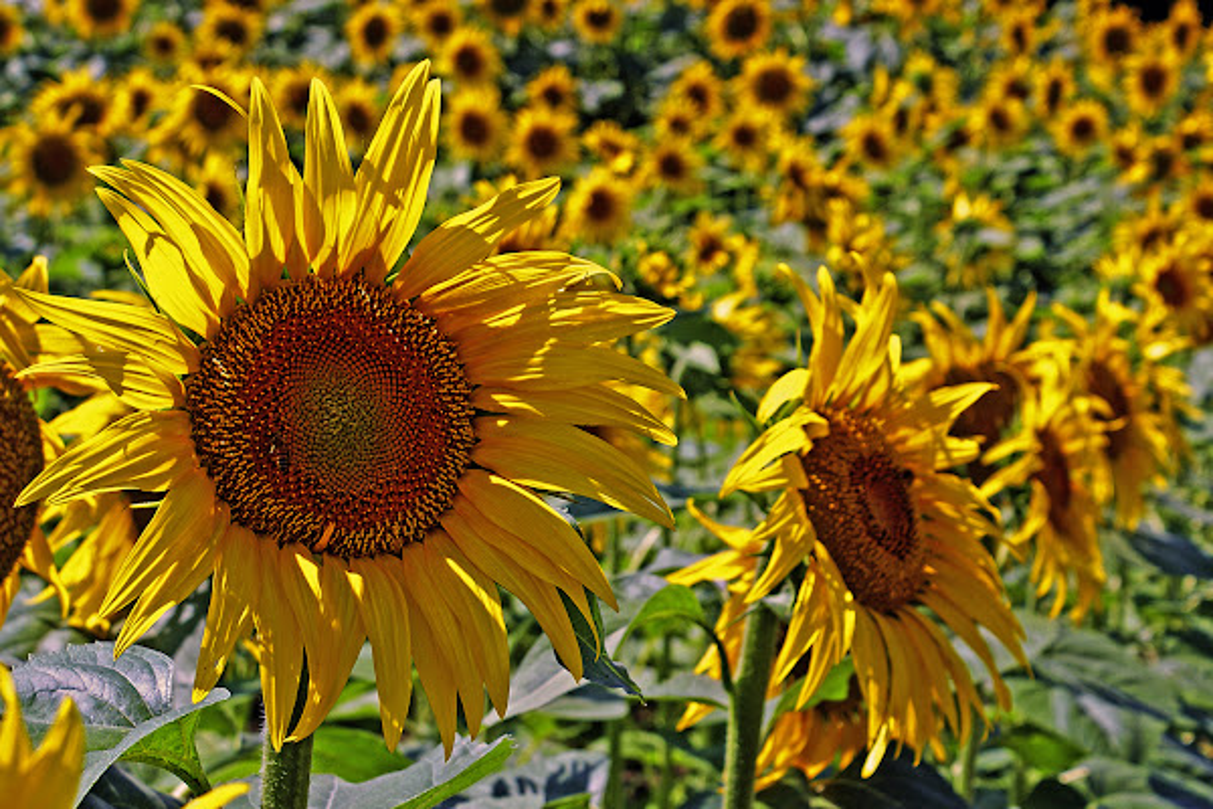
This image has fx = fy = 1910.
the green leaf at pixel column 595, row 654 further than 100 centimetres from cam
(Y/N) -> N
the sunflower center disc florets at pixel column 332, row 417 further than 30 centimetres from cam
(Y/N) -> Y
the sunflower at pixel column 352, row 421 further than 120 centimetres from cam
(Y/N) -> N
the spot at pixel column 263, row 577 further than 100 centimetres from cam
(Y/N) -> N
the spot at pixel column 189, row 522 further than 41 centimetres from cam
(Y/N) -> Y
